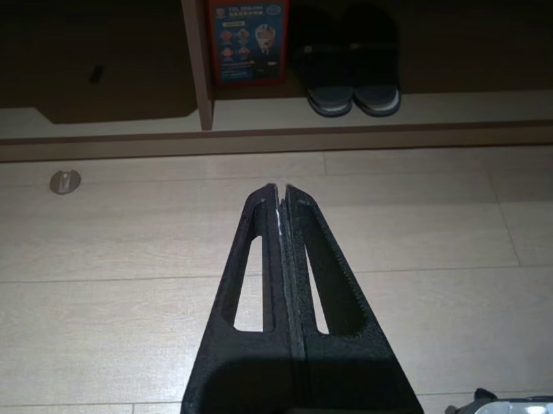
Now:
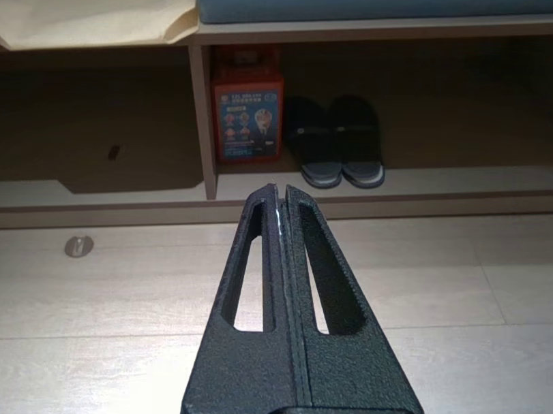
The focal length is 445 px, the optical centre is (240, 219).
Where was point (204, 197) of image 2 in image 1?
[199, 128]
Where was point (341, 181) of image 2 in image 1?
[352, 108]
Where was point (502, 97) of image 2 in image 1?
[541, 5]
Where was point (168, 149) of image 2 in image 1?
[157, 70]
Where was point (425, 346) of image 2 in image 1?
[433, 290]
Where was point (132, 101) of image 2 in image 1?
[115, 12]
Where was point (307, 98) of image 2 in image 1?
[316, 7]
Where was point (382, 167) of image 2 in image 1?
[398, 92]
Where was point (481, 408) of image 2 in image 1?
[487, 353]
